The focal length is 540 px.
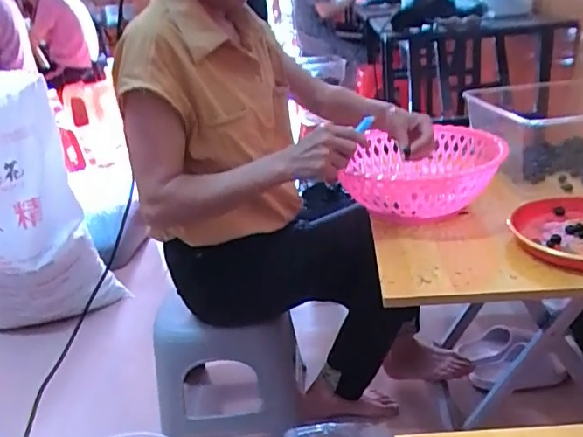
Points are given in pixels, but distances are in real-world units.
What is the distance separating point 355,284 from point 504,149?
1.257ft

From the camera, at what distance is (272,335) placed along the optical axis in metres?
1.061

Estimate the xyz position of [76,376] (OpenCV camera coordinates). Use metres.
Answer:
(-0.679, 0.499, 1.748)

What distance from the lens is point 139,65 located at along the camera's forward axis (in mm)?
791

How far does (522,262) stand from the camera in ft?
2.805

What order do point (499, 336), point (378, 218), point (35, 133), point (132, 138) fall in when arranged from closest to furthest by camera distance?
1. point (132, 138)
2. point (378, 218)
3. point (499, 336)
4. point (35, 133)

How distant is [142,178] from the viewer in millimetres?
860

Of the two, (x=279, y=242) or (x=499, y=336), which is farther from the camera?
(x=499, y=336)

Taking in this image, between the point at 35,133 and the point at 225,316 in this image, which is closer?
the point at 225,316

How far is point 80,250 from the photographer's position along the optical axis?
1634mm

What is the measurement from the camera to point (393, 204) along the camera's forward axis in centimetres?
87.0

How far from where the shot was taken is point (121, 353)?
1740mm

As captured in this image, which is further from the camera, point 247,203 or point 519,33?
point 519,33

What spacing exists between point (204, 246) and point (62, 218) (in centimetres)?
79.7

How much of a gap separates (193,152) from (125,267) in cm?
117.3

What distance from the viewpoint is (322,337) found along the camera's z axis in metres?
1.595

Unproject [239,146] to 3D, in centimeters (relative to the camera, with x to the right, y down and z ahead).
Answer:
(-8.2, -11.6, 87.3)

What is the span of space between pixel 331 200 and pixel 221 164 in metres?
0.600

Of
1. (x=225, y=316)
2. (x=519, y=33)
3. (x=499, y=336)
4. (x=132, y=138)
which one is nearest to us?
(x=132, y=138)

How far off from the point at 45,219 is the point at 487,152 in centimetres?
119.5

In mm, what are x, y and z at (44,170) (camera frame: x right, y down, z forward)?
(-671, -129, 1506)

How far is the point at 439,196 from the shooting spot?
0.850 meters

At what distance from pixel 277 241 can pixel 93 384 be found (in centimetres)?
106.2
